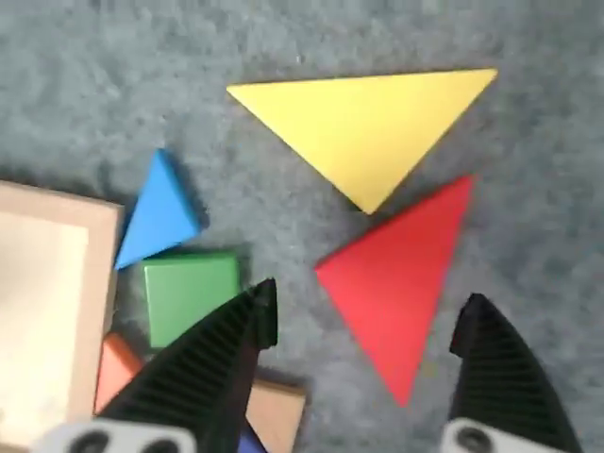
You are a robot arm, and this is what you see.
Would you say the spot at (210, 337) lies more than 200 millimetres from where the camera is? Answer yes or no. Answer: no
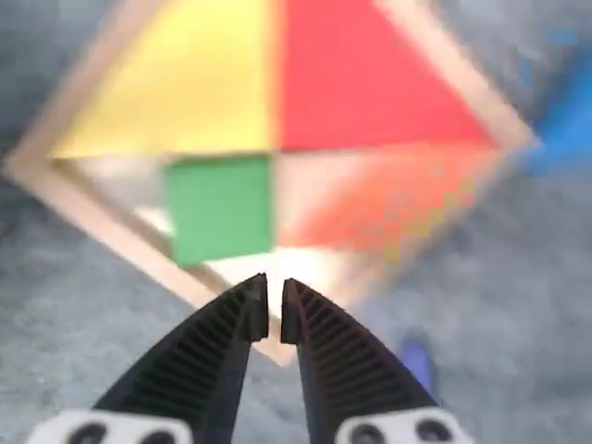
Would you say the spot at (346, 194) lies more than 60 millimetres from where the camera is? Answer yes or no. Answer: yes
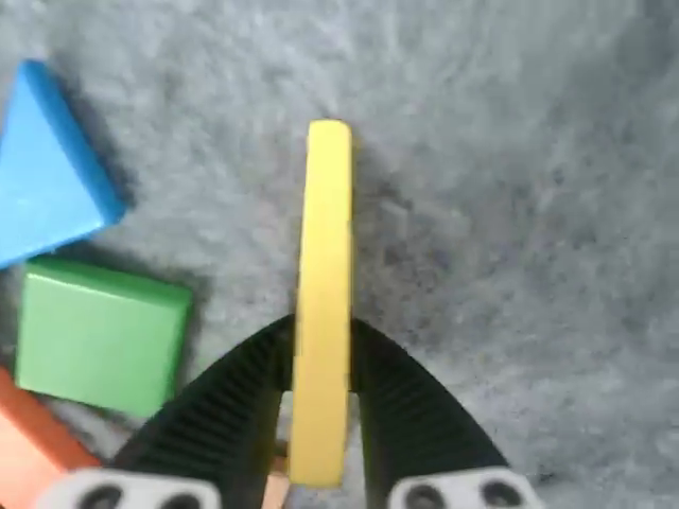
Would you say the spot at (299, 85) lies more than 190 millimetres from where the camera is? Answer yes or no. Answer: no
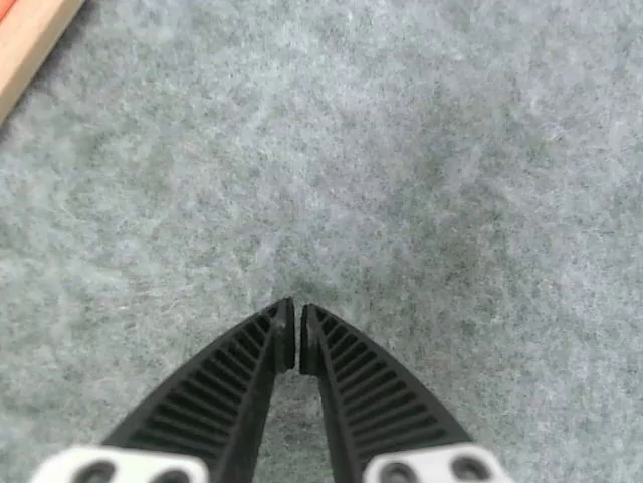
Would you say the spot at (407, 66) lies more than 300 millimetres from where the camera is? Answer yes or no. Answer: no
